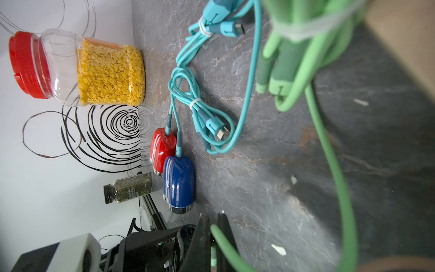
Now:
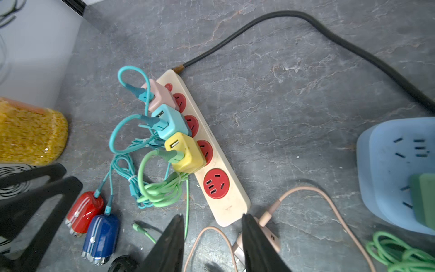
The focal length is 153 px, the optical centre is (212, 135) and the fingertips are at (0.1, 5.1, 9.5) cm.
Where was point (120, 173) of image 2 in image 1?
[181, 99]
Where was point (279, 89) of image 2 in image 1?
out of view
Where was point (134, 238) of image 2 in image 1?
[212, 193]
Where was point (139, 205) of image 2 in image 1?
[208, 148]
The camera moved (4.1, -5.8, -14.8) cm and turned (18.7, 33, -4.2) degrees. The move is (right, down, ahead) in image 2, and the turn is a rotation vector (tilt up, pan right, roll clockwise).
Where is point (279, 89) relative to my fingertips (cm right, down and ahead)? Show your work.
In image 1: out of view, so can't triangulate
Estimated depth ~ 22.7 cm
Right of the camera ~ 9.9 cm
Down from the camera ~ -6.4 cm
Offset = (right, down, depth) - fingertips = (9.9, -6.4, 22.7) - (0.1, 5.1, 9.5) = (9.8, -11.5, 13.2) cm
Would closing now pinch that exact spot? no
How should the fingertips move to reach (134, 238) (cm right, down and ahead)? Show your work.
In image 1: (212, 193)
Lens distortion: small
Corrected for the turn = (212, 193) rotated by (-18.7, -33, 4.2) degrees = (89, 282)
Shift in x = 89 - 134 = -45 px
Pixels from centre = 89 - 212 = -123 px
Depth = (focal length * move right - pixels from centre * move ahead) / shift = (153 * 4.1 - (-123) * (-14.8)) / (-45) = (627.3 - 1820.4) / (-45) = -1193.1 / (-45) = 26.5 cm
Right of the camera ~ -13.7 cm
Down from the camera ~ 16.7 cm
Offset = (right, down, depth) - fingertips = (-13.7, 16.7, 26.5) - (0.1, 5.1, 9.5) = (-13.8, 11.6, 17.0) cm
Would closing now pinch that exact spot? no
